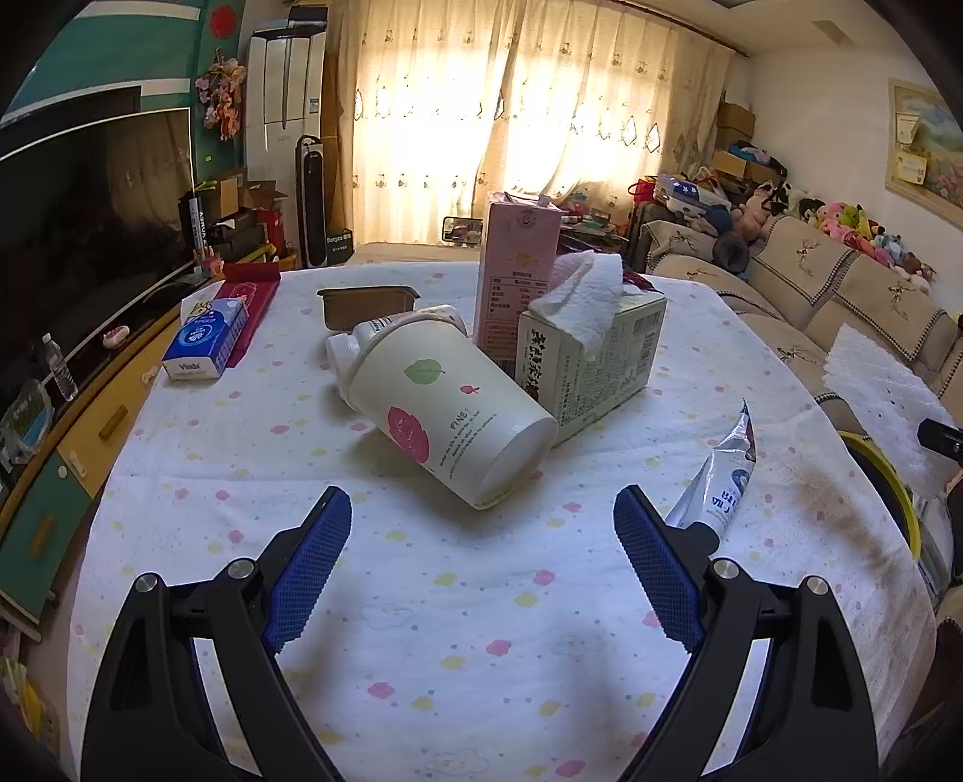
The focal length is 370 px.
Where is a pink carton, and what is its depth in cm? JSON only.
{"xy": [515, 271], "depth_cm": 19.4}
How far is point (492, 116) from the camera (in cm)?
202.8
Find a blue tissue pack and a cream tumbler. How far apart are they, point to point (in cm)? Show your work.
Blue tissue pack: pixel (205, 340), depth ≈ 21.6 cm
Cream tumbler: pixel (446, 409), depth ≈ 14.8 cm
Offset in the image plane ≈ 19.3 cm
Depth offset = 21.6 - 14.8 = 6.8 cm
Distance = √(offset in the image plane² + depth offset²) = √(19.3² + 6.8²) = 20.5 cm
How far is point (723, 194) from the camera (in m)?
1.877
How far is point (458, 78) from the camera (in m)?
1.823
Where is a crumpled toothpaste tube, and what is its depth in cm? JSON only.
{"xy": [723, 476], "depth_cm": 16.1}
